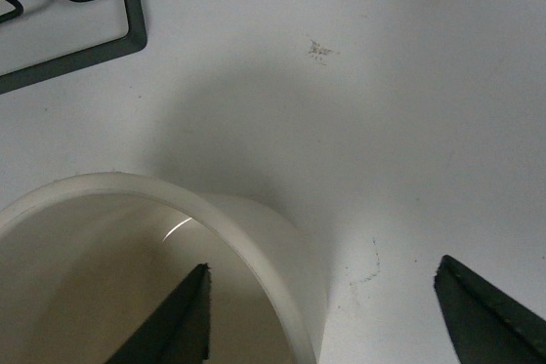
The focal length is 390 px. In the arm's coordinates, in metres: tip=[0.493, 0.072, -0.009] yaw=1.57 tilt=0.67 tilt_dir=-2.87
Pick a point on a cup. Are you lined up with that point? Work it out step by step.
Cup: at (255, 245)
Where the gripper would land if lowered straight down: (304, 267)
Error right in the picture: about -0.008 m
Error up in the picture: about 0.007 m
Picture right, in the arm's axes = (cos(yaw), sin(yaw)) = (cos(1.57), sin(1.57)) = (0.001, 1.000)
Picture up, in the arm's axes = (-sin(yaw), cos(yaw)) = (-1.000, 0.001)
Move = error right * picture right + error up * picture up = -0.008 * (0.001, 1.000) + 0.007 * (-1.000, 0.001) = (-0.007, -0.008) m
New position = tip + move = (0.493, 0.072) + (-0.007, -0.008) = (0.486, 0.064) m
Distance to move = sqrt((-0.007)^2 + (-0.008)^2) = 0.011 m
Lined up (within 0.02 m)? 0.011 < 0.02, so yes
